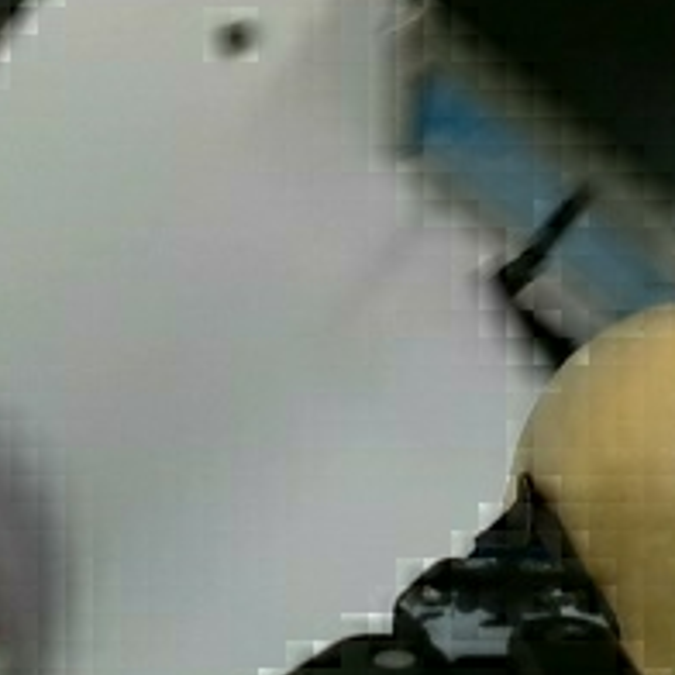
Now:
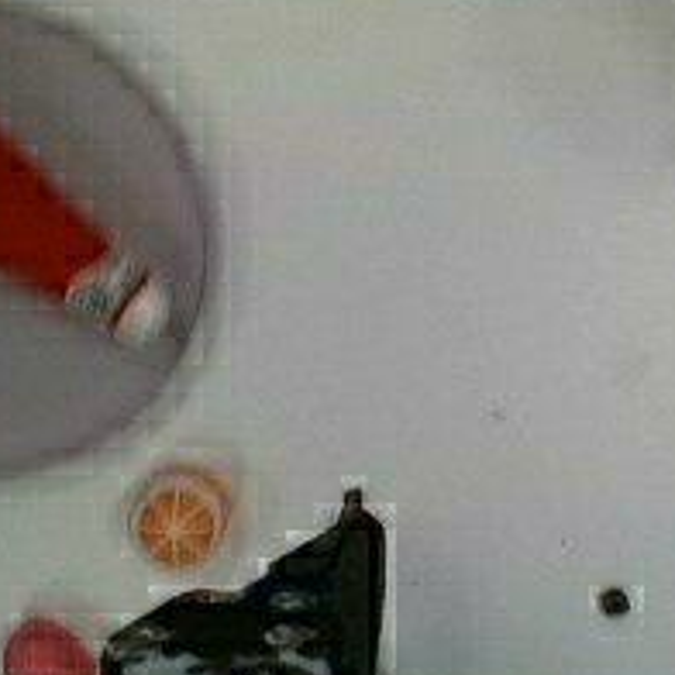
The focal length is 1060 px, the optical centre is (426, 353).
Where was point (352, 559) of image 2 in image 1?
on the gripper
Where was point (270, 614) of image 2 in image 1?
on the gripper
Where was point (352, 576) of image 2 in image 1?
on the gripper
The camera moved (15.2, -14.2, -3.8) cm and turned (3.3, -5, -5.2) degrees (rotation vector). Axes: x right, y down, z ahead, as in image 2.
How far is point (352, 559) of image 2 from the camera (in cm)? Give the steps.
Match in image 1: it moves with the camera, so can't triangulate
Depth ≈ 13.5 cm
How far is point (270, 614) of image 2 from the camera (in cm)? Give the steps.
Match in image 1: it moves with the camera, so can't triangulate
Depth ≈ 11.9 cm
